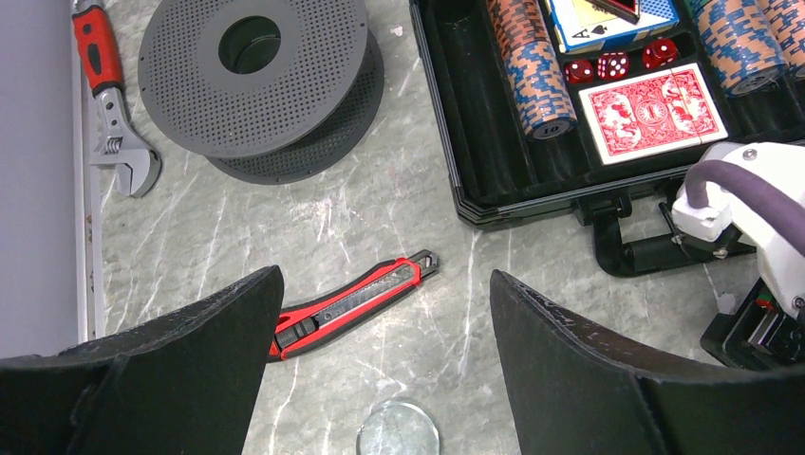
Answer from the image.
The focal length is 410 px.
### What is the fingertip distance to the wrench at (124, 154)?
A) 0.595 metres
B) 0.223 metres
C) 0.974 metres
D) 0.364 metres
D

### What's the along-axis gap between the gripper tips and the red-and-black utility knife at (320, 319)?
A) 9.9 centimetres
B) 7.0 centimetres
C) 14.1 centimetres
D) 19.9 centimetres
B

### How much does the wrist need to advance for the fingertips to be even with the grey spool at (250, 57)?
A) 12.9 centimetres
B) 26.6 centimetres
B

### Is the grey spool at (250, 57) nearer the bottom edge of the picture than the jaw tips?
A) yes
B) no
B

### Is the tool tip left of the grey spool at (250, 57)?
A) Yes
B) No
B

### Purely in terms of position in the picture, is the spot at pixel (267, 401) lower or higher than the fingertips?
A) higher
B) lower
B

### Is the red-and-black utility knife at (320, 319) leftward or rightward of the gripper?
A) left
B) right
A

